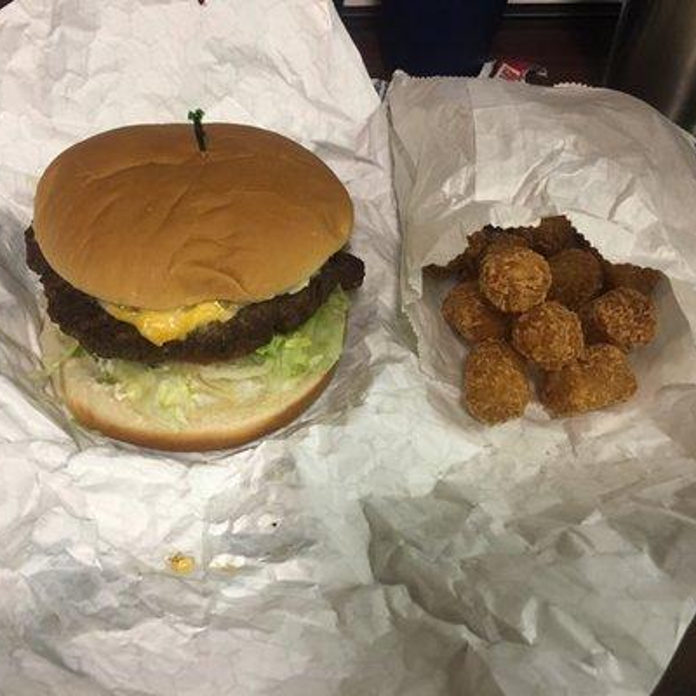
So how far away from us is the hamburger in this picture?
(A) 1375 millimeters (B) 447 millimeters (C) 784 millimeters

(B)

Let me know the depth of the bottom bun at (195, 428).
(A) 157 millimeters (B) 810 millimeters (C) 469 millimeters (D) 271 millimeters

(C)

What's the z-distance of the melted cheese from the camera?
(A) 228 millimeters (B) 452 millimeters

(B)

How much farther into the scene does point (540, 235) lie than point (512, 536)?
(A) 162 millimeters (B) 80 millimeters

(B)

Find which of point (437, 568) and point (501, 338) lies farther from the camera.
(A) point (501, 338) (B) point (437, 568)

(A)

